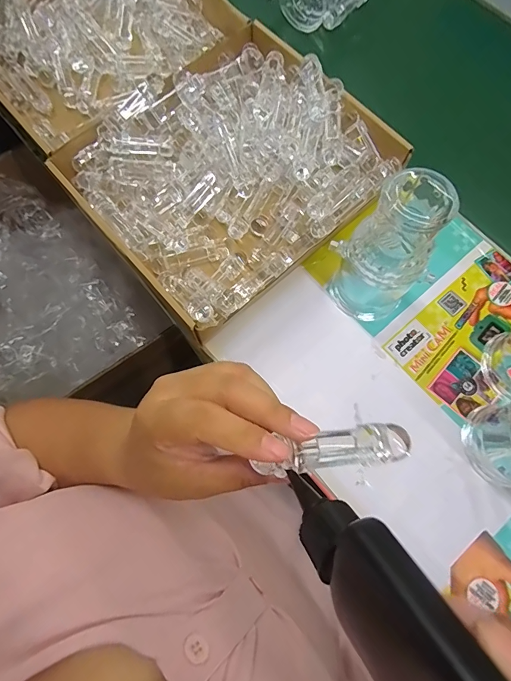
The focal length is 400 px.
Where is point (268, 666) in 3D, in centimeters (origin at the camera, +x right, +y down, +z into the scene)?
(0.8, 19.5, 23.8)

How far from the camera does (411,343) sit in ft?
1.43

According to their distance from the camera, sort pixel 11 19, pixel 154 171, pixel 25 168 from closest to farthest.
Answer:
pixel 154 171
pixel 11 19
pixel 25 168

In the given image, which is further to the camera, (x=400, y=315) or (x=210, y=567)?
(x=400, y=315)

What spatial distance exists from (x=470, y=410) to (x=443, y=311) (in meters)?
0.11

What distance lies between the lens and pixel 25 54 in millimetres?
536

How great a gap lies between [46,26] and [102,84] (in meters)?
0.09

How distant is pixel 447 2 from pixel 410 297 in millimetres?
475

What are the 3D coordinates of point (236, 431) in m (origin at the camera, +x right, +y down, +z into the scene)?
(-0.009, 0.042, 0.185)

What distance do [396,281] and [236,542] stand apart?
0.26 meters

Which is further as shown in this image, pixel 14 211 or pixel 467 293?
pixel 14 211

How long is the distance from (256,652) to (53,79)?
67.2 cm

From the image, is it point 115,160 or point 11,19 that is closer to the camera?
point 115,160

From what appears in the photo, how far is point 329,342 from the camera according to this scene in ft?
1.43

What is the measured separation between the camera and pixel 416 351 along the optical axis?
1.419ft

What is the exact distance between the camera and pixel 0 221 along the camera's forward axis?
2.274 feet

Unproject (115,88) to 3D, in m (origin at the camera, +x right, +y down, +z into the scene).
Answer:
(-0.185, -0.333, 0.527)

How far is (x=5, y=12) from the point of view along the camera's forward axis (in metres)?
0.52

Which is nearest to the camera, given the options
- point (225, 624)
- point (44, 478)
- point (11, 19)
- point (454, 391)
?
point (225, 624)

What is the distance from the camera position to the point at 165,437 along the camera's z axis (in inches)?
7.70

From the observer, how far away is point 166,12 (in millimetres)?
540

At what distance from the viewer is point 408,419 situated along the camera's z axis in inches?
16.20

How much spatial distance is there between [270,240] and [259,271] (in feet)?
0.15
